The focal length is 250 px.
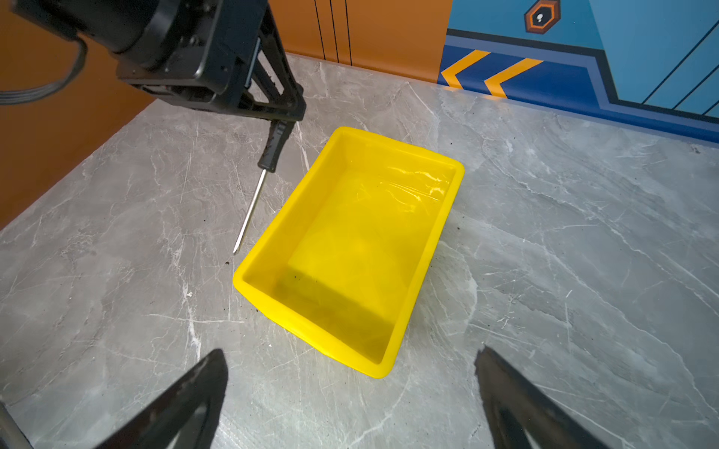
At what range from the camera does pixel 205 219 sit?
39.9 centimetres

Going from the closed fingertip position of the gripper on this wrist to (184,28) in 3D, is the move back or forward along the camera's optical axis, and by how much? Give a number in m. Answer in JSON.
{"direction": "forward", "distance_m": 0.028}

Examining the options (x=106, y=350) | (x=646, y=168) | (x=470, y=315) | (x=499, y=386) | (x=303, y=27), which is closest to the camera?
(x=499, y=386)

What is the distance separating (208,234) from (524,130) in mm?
535

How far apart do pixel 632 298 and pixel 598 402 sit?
12.2 cm

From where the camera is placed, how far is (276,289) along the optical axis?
1.075ft

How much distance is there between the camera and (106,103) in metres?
0.559

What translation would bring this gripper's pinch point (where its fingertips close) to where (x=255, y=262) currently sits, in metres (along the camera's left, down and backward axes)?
(0.107, -0.008, -0.180)

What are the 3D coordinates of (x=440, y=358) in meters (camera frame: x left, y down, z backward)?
(-0.096, 0.141, -0.278)

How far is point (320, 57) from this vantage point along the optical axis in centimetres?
61.9

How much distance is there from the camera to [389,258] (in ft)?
1.091

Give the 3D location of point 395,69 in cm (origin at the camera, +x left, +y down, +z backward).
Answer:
(-9.4, -31.2, -55.4)

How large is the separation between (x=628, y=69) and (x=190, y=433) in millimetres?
625

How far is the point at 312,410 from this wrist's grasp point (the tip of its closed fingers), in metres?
0.224

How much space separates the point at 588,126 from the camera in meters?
0.411

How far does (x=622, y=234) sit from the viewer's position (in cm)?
32.2

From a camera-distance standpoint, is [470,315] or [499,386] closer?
[499,386]

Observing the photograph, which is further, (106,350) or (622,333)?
(106,350)

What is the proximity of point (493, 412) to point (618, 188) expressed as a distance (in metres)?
0.435

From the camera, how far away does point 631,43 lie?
14.21 inches

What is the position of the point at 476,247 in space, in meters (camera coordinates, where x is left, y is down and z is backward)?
(-0.164, 0.032, -0.334)

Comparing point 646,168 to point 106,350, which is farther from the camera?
point 646,168

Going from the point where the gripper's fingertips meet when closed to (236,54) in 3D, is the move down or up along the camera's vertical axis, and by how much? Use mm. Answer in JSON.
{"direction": "up", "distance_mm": 127}

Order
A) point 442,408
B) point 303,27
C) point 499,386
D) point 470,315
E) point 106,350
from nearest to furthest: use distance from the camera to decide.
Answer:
point 499,386
point 442,408
point 470,315
point 106,350
point 303,27

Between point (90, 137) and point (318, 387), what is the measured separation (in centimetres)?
69.5

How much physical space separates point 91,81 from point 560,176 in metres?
0.896

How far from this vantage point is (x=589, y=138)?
1.313 feet
